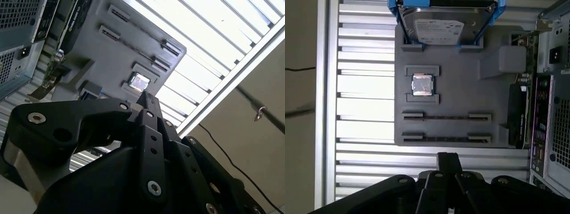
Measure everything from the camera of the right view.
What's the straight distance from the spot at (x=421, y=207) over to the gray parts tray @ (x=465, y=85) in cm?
approximately 29.8 centimeters
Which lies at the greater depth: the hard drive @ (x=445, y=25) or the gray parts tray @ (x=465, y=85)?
the gray parts tray
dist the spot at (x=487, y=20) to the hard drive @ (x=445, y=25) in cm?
approximately 5.0 centimeters
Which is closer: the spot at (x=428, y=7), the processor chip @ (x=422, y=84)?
the spot at (x=428, y=7)
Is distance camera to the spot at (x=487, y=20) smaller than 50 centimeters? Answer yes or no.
yes
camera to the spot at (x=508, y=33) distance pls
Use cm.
approximately 33.0 centimeters
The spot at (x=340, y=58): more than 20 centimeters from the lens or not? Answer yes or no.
yes
